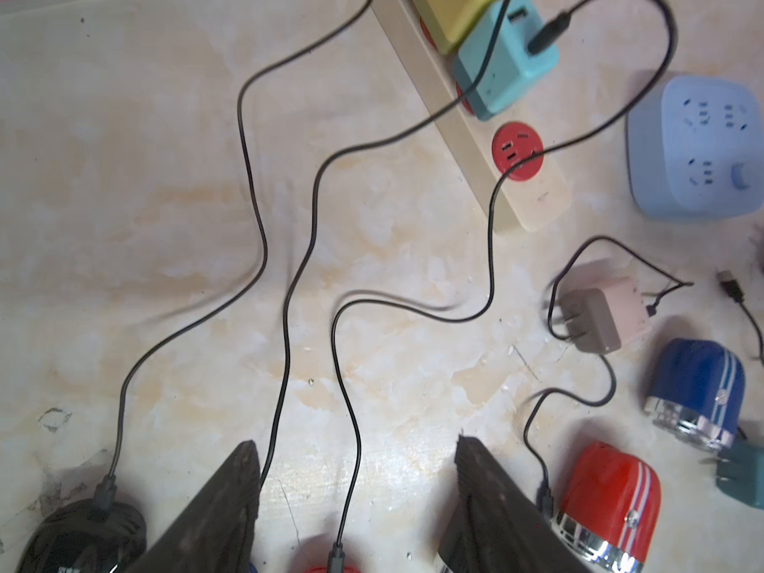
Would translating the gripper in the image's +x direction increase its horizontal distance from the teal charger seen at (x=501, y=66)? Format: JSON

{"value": false}

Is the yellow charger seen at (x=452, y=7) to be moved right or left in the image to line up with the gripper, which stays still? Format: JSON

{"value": "left"}

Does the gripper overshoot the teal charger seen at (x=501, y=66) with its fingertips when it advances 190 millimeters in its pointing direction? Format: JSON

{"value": true}

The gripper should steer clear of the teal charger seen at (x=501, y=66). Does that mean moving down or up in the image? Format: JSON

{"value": "down"}

